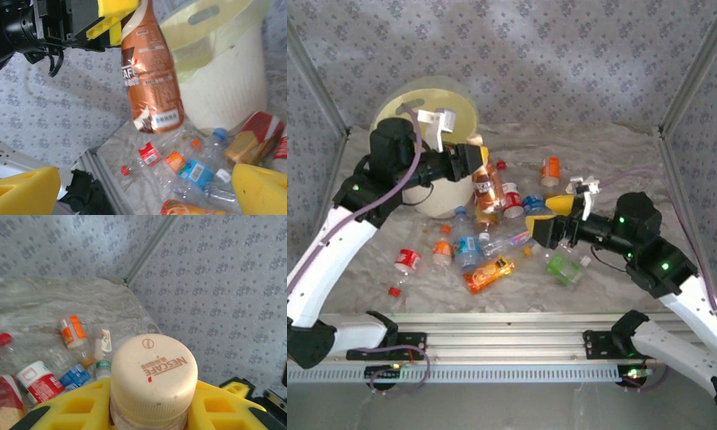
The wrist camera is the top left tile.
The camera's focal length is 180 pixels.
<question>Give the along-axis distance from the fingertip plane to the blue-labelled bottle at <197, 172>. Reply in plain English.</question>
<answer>Moving straight along its axis, the tool tip reaches the level of the blue-labelled bottle at <197, 172> after 213 mm.</answer>
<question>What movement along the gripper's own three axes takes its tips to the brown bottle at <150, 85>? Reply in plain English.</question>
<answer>Relative to the gripper's fingertips, the brown bottle at <150, 85> is positioned 5 mm right, 19 mm up and 93 mm forward.</answer>
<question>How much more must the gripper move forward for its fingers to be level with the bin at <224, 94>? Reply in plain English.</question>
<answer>Only counting the approach direction, the bin at <224, 94> is forward of the fingertip plane by 280 mm.</answer>
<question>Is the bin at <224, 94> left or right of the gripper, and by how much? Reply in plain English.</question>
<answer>The sideways correction needed to align the end effector with the bin at <224, 94> is 172 mm right.</answer>
